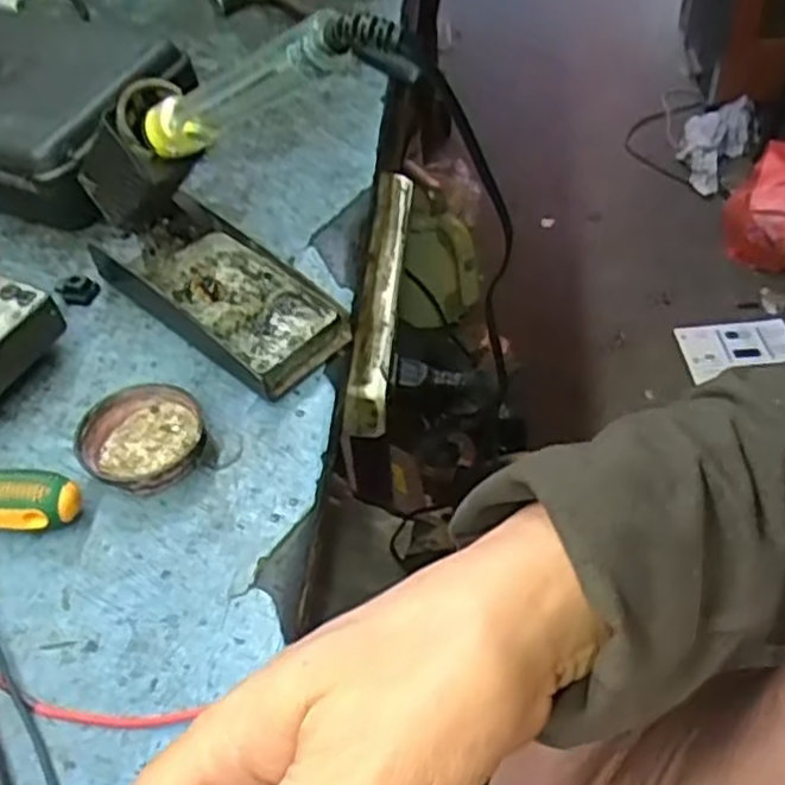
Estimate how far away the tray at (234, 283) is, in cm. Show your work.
Opposite edges: (89, 243), (289, 389)
Physical size ≈ 14.8 cm
Apparent size = √((289 - 89)² + (389 - 243)²) = 248 px
Focal length ≈ 820 px
Depth = focal length · physical size / apparent size = 820 · 14.8 / 248 = 48.9 cm
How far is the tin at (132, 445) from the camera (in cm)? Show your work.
Opposite edges: (74, 440), (206, 440)
Physical size ≈ 6.9 cm
Apparent size = 206 - 74 = 132 px
Depth = focal length · physical size / apparent size = 820 · 6.9 / 132 = 42.9 cm
